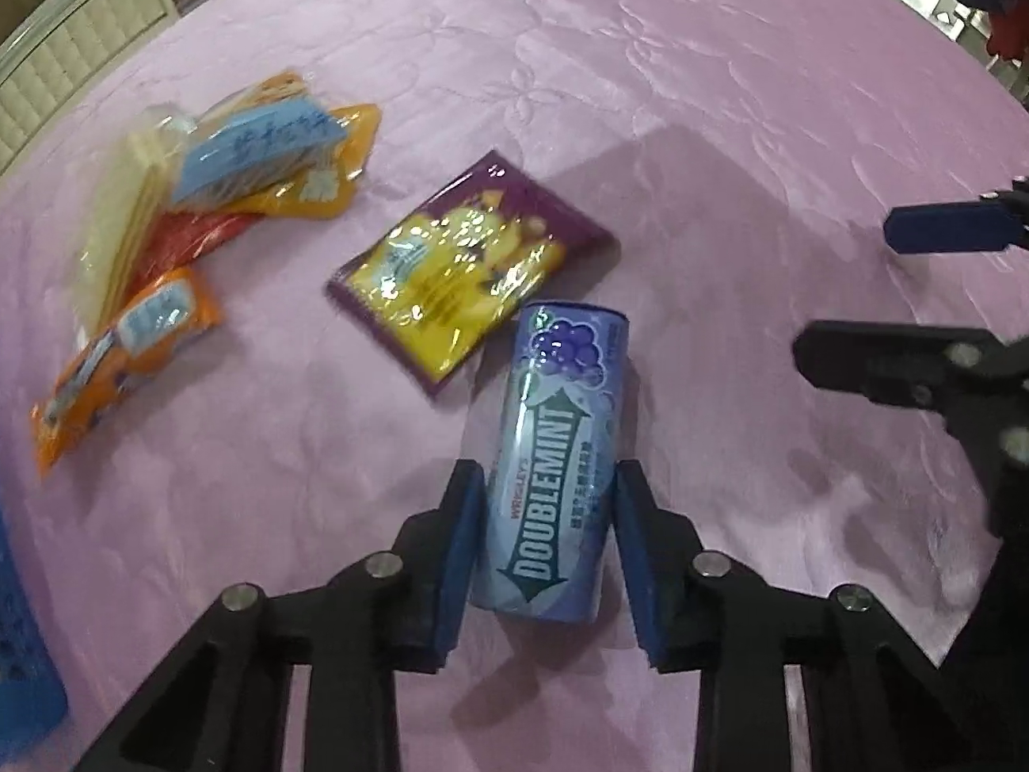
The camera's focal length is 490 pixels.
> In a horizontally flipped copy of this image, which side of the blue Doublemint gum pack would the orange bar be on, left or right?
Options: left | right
right
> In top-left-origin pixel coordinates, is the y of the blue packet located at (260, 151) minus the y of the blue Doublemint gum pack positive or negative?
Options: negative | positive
negative
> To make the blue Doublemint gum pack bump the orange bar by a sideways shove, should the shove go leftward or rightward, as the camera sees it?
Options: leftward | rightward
leftward
